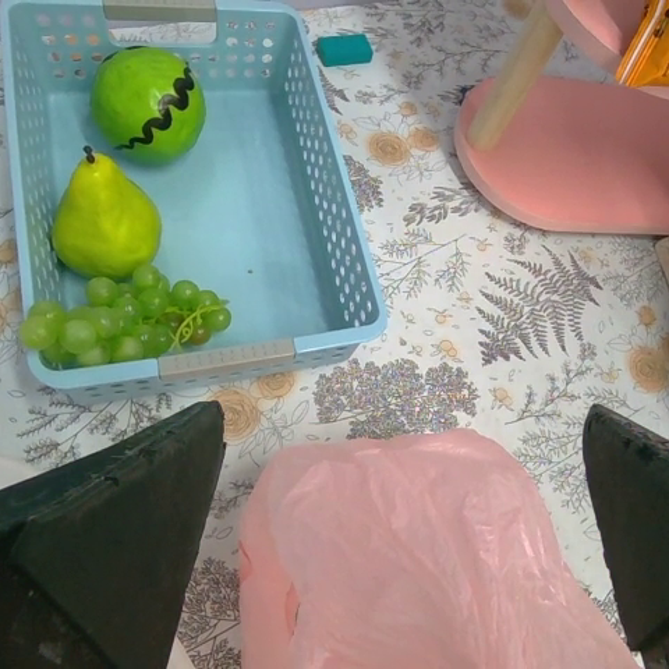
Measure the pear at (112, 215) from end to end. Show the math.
Physical size: about 7.2 cm
Endpoints: (86, 276), (129, 179)
Size in the image = sqrt((129 - 86)^2 + (276 - 179)^2) = 106 px
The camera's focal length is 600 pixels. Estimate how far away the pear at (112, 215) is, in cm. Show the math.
Distance = focal length * physical size / size in the image = 600 * 7.2 / 106 = 40.8 cm
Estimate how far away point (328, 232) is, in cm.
46.7
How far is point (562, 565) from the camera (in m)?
0.328
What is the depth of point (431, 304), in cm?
50.6
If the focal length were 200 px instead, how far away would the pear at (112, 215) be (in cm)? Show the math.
Distance = focal length * physical size / size in the image = 200 * 7.2 / 106 = 13.6 cm
